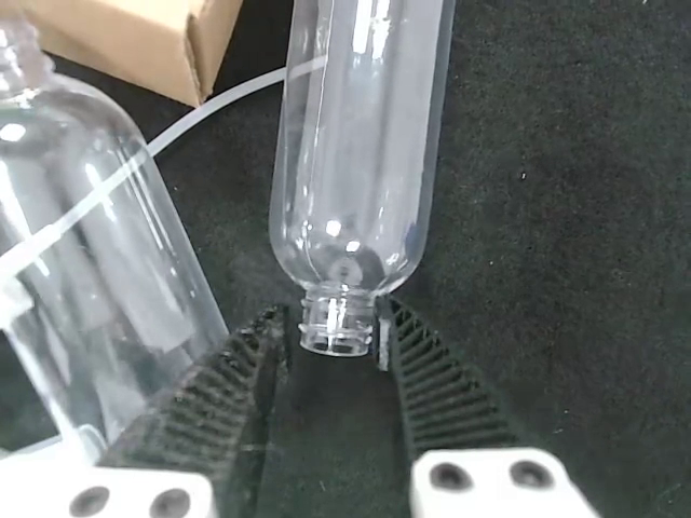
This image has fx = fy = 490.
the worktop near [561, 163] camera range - 16.5 centimetres.
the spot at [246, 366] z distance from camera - 10.5 centimetres.
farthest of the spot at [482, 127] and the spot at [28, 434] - The spot at [482, 127].
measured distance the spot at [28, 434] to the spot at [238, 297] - 6.8 centimetres.
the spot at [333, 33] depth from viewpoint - 11.8 centimetres.
